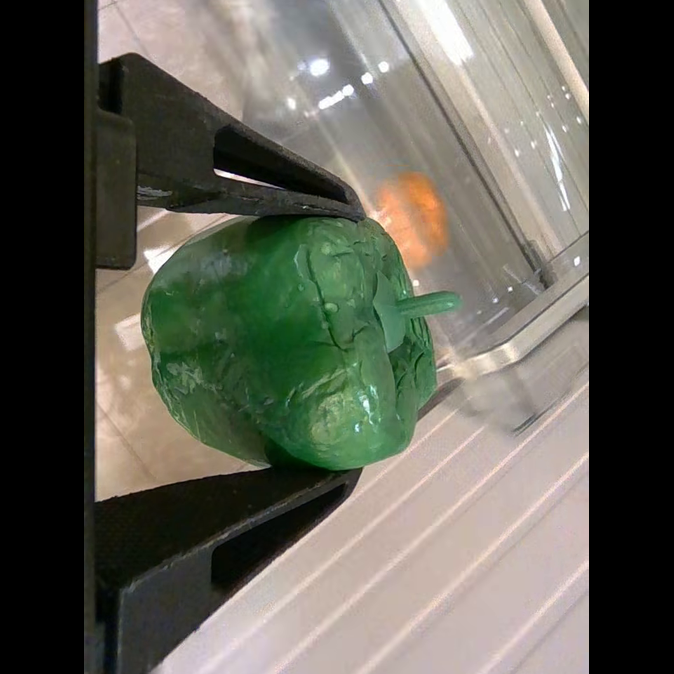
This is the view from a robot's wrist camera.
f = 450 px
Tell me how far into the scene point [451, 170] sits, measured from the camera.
It's 54.2 centimetres away.
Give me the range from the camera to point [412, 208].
Estimated at 40.4 centimetres.
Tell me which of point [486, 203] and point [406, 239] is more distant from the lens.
Point [486, 203] lies farther out.
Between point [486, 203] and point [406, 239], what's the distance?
They're about 21.8 centimetres apart.
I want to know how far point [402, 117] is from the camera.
That's 51.9 centimetres.
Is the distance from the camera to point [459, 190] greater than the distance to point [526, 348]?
Yes
